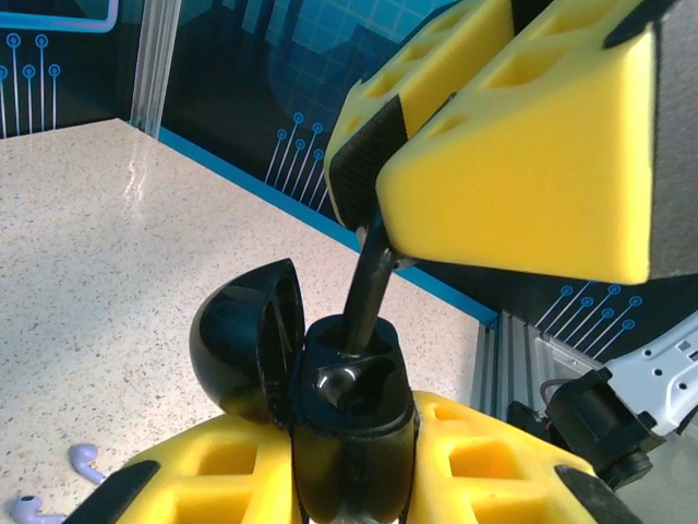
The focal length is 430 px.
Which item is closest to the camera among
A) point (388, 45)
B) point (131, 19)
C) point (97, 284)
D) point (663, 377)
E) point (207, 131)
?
point (663, 377)

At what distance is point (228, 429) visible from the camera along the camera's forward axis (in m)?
0.07

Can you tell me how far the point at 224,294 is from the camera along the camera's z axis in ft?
0.24

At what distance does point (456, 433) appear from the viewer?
6.8 centimetres

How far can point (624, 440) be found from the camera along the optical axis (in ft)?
1.15

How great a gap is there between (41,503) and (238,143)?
610 millimetres

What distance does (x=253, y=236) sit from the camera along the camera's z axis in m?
0.61

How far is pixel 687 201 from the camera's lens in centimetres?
6.1

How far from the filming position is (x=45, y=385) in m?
0.34

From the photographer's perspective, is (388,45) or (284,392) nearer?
(284,392)

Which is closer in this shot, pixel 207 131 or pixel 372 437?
pixel 372 437

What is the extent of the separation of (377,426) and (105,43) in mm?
775

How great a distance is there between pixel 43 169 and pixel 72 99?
0.513 ft

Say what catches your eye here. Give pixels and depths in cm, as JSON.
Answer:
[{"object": "black earbud", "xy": [369, 286], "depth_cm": 7.3}, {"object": "black charging case", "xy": [351, 393], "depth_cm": 7.4}]

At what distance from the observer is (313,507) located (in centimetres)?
6.7

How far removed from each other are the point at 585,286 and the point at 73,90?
84.1 centimetres

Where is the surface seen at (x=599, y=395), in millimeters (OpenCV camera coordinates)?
(224, 120, 377)

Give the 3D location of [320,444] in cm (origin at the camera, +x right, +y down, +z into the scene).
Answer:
(-0.4, 2.7, 6.2)
